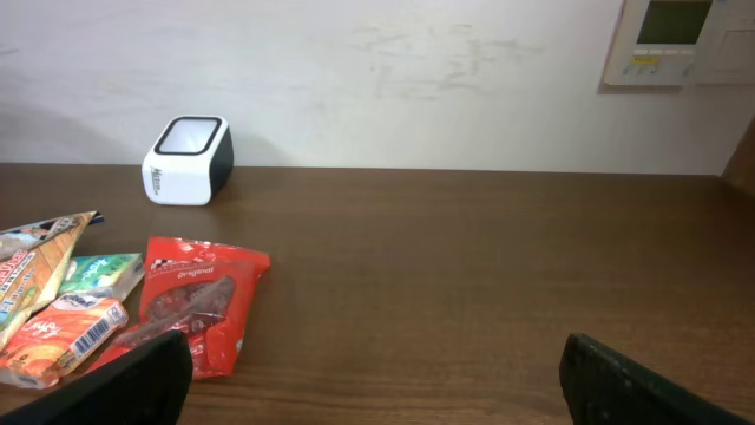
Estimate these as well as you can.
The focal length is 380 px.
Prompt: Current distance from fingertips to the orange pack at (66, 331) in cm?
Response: 29.8 cm

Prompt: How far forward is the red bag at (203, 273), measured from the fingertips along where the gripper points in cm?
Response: 20.8 cm

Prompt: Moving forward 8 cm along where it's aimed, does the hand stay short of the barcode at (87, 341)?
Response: Yes

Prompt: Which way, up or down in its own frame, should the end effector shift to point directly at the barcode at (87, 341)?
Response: Down

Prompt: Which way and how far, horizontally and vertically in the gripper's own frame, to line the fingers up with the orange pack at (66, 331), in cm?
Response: Left 22.8 cm, down 12.6 cm

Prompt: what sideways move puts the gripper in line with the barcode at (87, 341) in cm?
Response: Left 21.5 cm

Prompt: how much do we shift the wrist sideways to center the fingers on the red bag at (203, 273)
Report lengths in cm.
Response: Left 15.0 cm

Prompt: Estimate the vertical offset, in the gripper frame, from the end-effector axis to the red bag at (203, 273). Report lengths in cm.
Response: Down 11.7 cm

